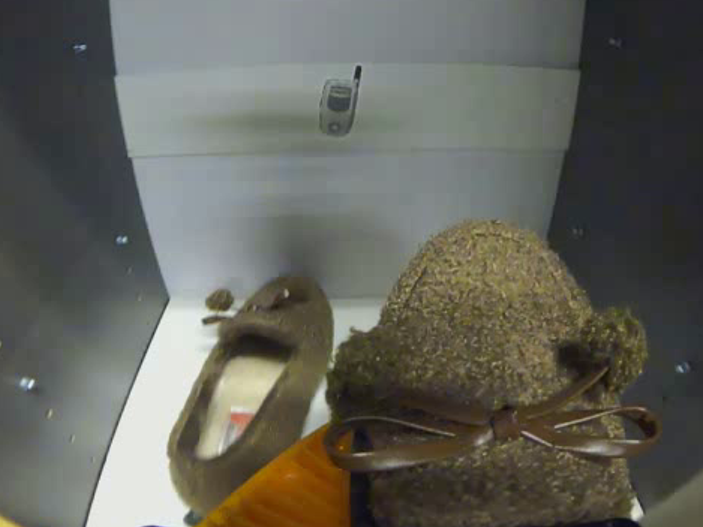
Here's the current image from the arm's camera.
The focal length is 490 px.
Please tell me whether the matching slipper @ column 252, row 388 or point column 128, row 136 is farther from the camera. Answer in a sentence.
Comparing point column 128, row 136 and the matching slipper @ column 252, row 388, the more distant object is point column 128, row 136.
the camera and point column 370, row 313 less than 94 centimetres apart?
Yes
Which is at a greater distance from the camera, point column 122, row 78 or point column 594, row 382? Answer in a sentence.
From the camera's viewpoint, the farther of point column 122, row 78 and point column 594, row 382 is point column 122, row 78.
From where this photo was taken, how far away is point column 48, row 211? Measure in centimetres. Answer in a sentence.
The z-distance from the camera to point column 48, row 211 is 24.2 centimetres.
